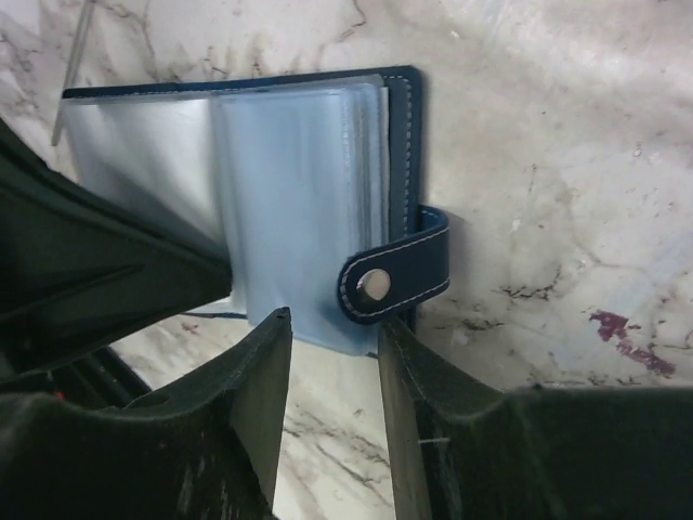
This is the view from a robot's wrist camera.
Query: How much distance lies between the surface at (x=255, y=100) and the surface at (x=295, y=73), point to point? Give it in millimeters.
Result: They're about 19 mm apart.
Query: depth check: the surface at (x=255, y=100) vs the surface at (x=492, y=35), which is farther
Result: I'd go with the surface at (x=255, y=100).
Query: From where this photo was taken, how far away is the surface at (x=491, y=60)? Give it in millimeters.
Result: Its depth is about 118 mm.
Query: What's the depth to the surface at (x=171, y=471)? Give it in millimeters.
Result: Roughly 54 mm from the viewpoint.
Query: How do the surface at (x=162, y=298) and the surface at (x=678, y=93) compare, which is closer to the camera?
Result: The closer one is the surface at (x=678, y=93).
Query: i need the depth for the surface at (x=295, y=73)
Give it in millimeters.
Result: Roughly 152 mm from the viewpoint.
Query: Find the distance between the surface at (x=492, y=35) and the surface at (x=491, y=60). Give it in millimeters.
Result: I'd say 6 mm.
